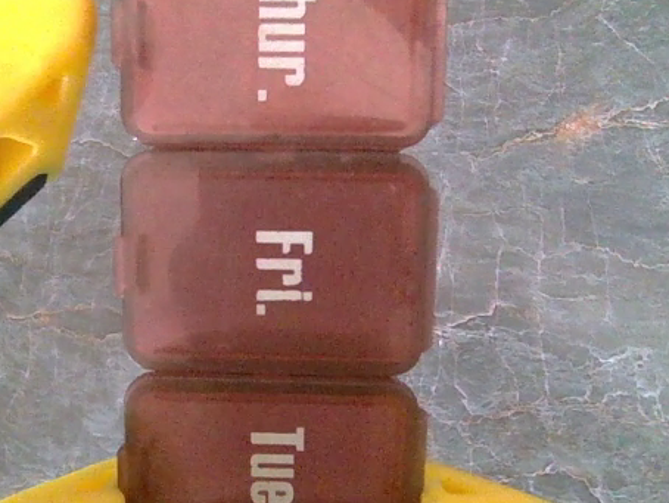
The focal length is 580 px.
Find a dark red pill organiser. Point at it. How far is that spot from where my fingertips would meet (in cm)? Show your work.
Where the fingertips would meet: at (285, 487), depth ≈ 9.3 cm
Dark red pill organiser: at (274, 33), depth ≈ 6.9 cm
Ahead = object depth - fingertip depth = 6.9 - 9.3 = -2.4 cm
Right of the fingertips ≈ -0.1 cm
Down from the fingertips ≈ -6.4 cm
Straight-line distance = √(ahead² + right² + down²) = √((-2.4)² + (-0.1)² + (-6.4)²) = 6.8 cm
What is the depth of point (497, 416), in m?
0.208
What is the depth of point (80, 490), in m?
0.078
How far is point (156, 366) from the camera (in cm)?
7.5
